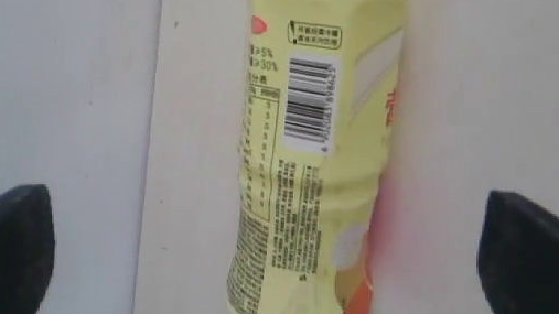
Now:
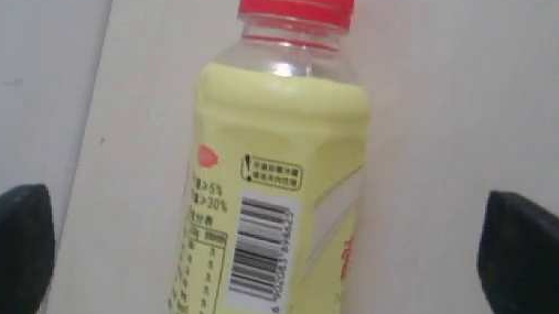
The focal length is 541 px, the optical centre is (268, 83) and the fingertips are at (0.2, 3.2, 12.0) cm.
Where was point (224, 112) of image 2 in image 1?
out of view
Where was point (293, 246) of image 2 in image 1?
[337, 96]
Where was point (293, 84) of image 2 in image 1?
out of view
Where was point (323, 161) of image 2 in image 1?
[362, 21]
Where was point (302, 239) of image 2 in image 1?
[345, 90]
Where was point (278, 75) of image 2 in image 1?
out of view
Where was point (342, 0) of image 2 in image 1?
out of view
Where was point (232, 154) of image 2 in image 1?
[278, 21]
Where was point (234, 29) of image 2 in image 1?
out of view
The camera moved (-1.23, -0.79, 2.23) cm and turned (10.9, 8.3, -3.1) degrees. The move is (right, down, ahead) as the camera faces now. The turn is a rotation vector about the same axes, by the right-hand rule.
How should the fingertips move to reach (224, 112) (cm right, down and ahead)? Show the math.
Same point in image 1: out of view, so can't triangulate
Depth ≈ 16.9 cm
Right of the camera = (x - centre x) * depth / focal length = (224 - 268) * 16.9 / 541 = -1.4 cm
Down from the camera = (y - centre y) * depth / focal length = (112 - 83) * 16.9 / 541 = 0.9 cm
From the fingertips = (right, down, depth) - fingertips = (-1.4, 0.9, 16.9) - (0.2, 3.2, 12.0) = (-1.6, -2.3, 4.9) cm
Between the fingers? no
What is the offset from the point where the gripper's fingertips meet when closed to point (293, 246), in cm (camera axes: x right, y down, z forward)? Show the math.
Same point in image 1: (337, 96)
Lens distortion: small
Corrected for the turn = (337, 96) rotated by (-10.9, -8.3, 3.1) degrees = (255, 202)
Parallax in y = 202 - 246 = -44 px
Pixels from centre = 202 - 83 = 119 px
Depth = (focal length * move down - pixels from centre * move ahead) / parallax = (541 * (-0.79) - 119 * 2.23) / (-44) = (-427.39 - 265.37) / (-44) = -692.76 / (-44) = 15.7 cm
Right of the camera = (x - centre x) * depth / focal length = (293 - 268) * 15.7 / 541 = 0.7 cm
Down from the camera = (y - centre y) * depth / focal length = (246 - 83) * 15.7 / 541 = 4.7 cm
From the fingertips = (right, down, depth) - fingertips = (0.7, 4.7, 15.7) - (0.2, 3.2, 12.0) = (0.5, 1.5, 3.7) cm
Between the fingers? no
